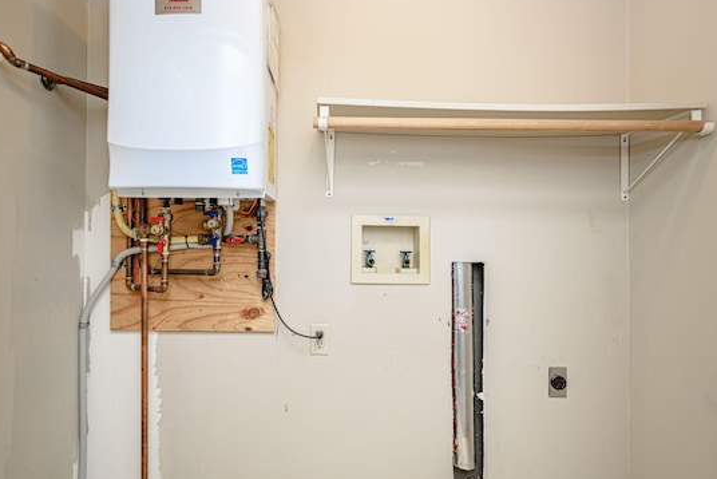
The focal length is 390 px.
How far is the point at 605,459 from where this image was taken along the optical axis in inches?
51.0

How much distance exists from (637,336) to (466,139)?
2.86 feet

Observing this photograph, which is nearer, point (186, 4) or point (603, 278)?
point (186, 4)

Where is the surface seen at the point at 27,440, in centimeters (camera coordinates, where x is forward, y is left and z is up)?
(106, 88, -54)

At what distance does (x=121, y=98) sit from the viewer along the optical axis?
1.02 meters

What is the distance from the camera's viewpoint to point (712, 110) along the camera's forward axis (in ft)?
3.51

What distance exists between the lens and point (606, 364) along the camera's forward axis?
131 centimetres

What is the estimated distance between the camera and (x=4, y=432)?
38.8 inches

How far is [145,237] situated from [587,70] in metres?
1.56

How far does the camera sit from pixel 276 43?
4.08ft

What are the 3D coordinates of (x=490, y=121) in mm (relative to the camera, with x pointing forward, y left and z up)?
(1112, -374, 335)

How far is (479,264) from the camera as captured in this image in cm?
131

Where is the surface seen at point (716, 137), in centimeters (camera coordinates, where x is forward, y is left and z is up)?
(105, -97, 28)

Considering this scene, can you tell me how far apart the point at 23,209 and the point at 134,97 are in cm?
42

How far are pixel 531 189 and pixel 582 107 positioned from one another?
0.29 metres

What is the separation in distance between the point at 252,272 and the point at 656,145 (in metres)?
1.36

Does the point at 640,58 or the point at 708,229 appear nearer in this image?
the point at 708,229

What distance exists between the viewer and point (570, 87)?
4.38ft

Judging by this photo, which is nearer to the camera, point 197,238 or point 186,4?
point 186,4

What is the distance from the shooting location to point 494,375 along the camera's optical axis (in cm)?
131

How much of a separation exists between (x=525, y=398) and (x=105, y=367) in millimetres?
1399
